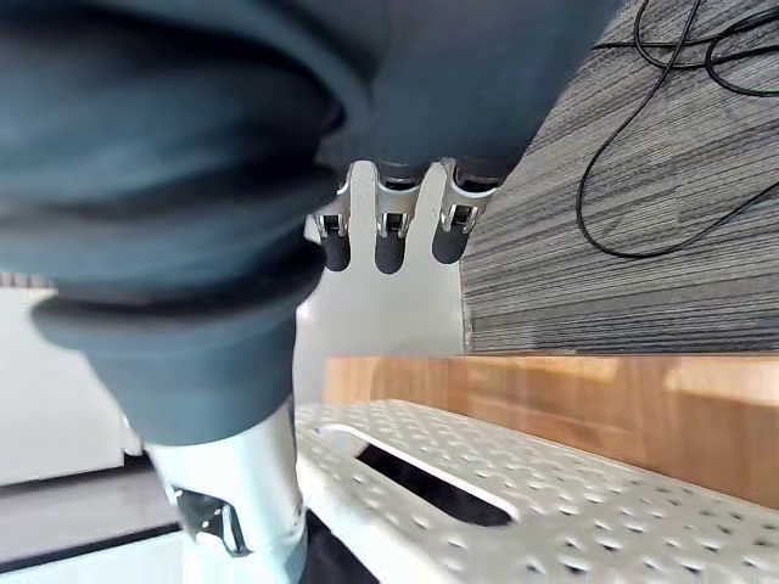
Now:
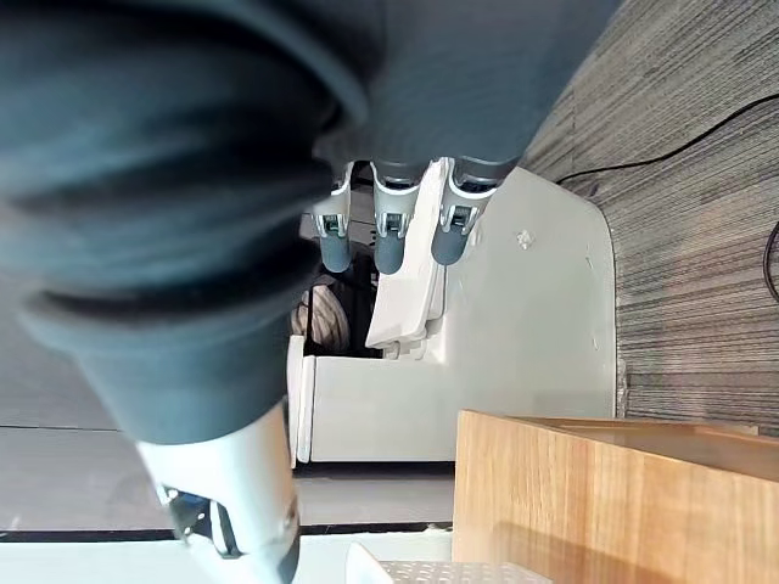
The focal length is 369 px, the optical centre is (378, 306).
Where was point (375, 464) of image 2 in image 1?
hidden
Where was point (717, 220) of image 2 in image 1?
[539, 170]
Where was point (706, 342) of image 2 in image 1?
[532, 282]
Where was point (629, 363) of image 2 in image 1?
[473, 308]
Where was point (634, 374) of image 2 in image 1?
[477, 318]
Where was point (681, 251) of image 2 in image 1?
[510, 200]
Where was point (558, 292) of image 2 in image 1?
[411, 242]
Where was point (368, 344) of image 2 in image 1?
hidden
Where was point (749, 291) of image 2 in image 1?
[565, 232]
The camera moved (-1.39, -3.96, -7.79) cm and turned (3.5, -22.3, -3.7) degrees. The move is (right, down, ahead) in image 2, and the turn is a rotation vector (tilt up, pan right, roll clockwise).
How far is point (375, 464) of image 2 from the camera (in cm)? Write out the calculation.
Match in image 1: hidden, so can't triangulate
Depth by eye ~ 56.3 cm
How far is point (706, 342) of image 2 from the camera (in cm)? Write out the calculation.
Match in image 1: (532, 282)
Lens distortion: small
Corrected for the turn = (532, 282) rotated by (-3.5, 22.3, 3.7) degrees = (747, 320)
Parallax in x = 747 - 706 = 41 px
Pixels from centre = 747 - 378 = 369 px
Depth = (focal length * move right - pixels from centre * move ahead) / parallax = (369 * (-1.39) - 369 * (-7.79)) / 41 = (-512.91 - (-2874.51)) / 41 = 2361.6 / 41 = 57.6 cm
